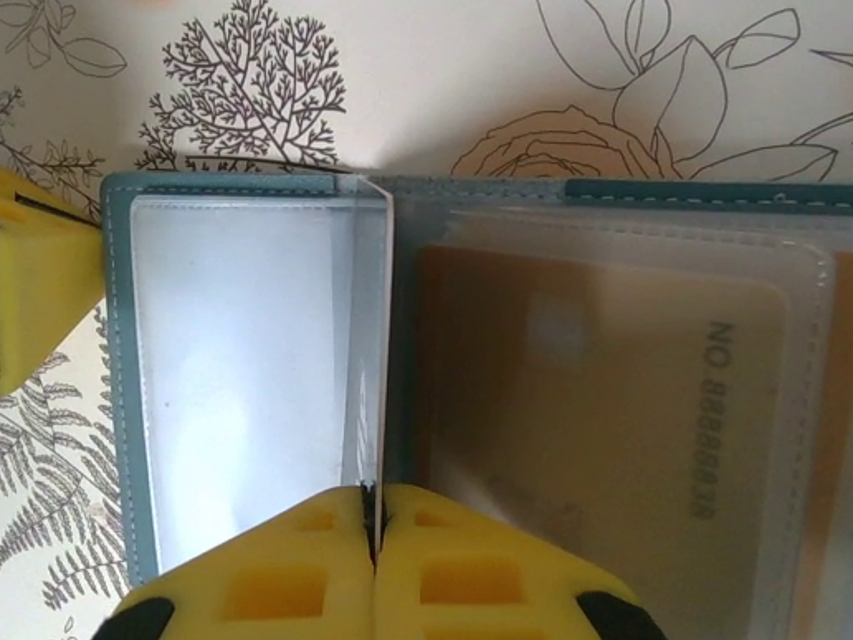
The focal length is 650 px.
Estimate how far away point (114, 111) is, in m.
0.15
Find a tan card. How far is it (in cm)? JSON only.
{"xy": [600, 397], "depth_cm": 9.3}
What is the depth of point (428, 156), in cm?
11.6
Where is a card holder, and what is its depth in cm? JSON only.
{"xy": [726, 480], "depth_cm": 8.8}
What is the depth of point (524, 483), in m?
0.10
